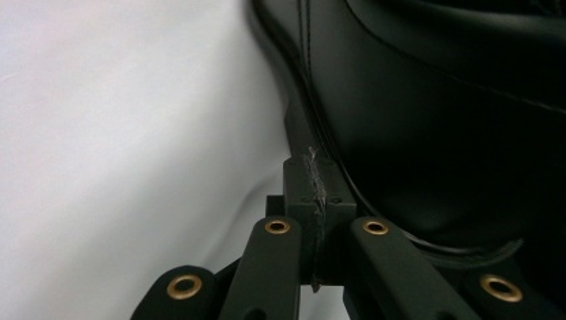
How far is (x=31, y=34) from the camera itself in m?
0.15

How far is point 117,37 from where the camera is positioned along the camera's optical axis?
0.537 feet

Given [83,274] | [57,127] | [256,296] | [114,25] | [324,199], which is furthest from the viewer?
[114,25]

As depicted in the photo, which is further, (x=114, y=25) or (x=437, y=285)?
(x=114, y=25)

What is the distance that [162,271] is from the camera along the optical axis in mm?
110

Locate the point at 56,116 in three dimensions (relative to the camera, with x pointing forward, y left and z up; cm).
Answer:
(13.3, 10.4, 2.0)

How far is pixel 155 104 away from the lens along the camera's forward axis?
146mm

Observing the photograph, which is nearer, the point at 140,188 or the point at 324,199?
the point at 324,199

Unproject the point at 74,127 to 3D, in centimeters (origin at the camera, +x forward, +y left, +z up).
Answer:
(13.2, 9.5, 1.5)

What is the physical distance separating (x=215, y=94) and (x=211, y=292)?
0.12m

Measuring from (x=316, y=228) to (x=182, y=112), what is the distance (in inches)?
3.91

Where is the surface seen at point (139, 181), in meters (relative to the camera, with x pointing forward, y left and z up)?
(0.125, 0.062, -0.009)

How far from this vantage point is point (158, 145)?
0.445 feet

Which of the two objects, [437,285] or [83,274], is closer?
[437,285]

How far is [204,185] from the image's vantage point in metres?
0.13

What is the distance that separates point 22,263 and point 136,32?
129 mm

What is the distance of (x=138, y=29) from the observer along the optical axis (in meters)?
0.17

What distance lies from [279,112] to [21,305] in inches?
5.10

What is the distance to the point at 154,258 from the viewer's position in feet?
0.37

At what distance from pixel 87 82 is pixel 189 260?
104mm

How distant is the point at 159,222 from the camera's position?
11.9 cm

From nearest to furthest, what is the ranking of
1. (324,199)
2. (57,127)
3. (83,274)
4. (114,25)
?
(324,199) → (83,274) → (57,127) → (114,25)
